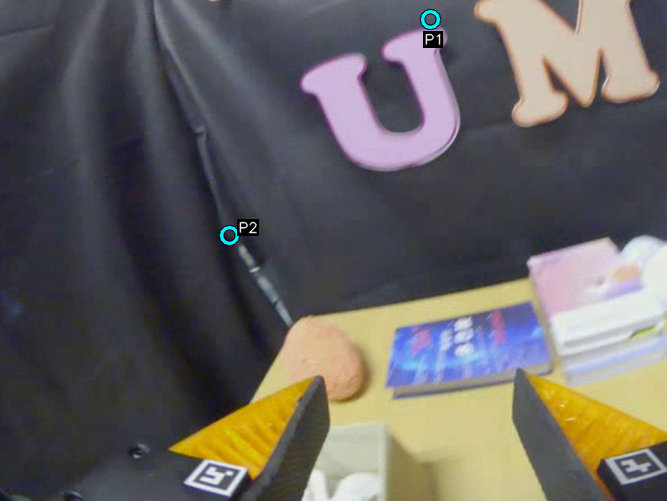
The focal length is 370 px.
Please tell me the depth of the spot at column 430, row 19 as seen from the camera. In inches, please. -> 22.7in
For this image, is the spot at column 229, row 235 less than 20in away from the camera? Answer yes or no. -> no
